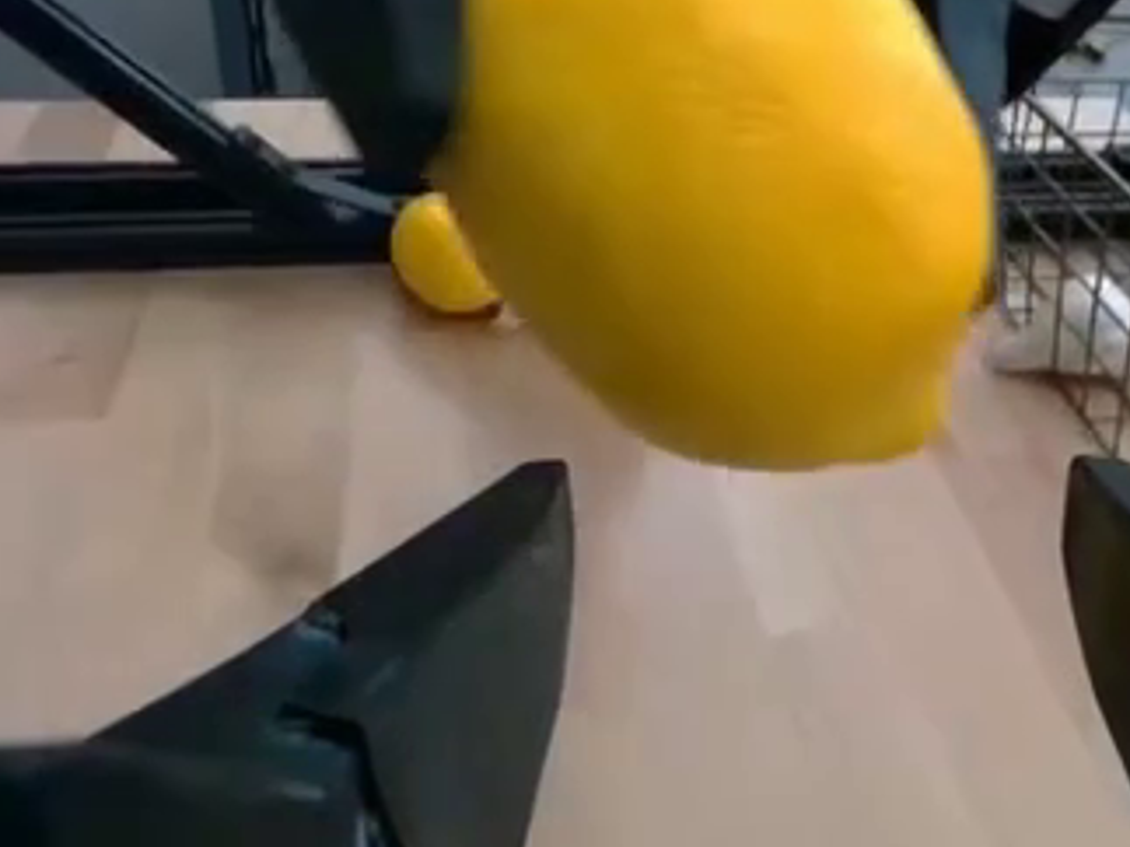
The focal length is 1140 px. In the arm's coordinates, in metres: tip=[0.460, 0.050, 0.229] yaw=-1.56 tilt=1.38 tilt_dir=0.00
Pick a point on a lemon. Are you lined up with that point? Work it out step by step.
Lemon: pixel (718, 145)
Spot straight below the gripper: (808, 524)
Error right in the image ≈ -0.012 m
Error up in the image ≈ -0.001 m
Image right, in the arm's axes = (cos(yaw), sin(yaw)) = (cos(-1.56), sin(-1.56)) = (0.011, -1.000)
Image up, in the arm's axes = (-sin(yaw), cos(yaw)) = (1.000, 0.011)
Move = error right × image right + error up × image up = -0.012 × (0.011, -1.000) + (-0.001) × (1.000, 0.011) = (-0.001, 0.012) m
New position = tip + move = (0.460, 0.050) + (-0.001, 0.012) = (0.459, 0.062) m
Distance to move = √((-0.001)² + 0.012²) = 0.012 m
Lined up (within 0.02 m)? 0.012 < 0.02, so yes
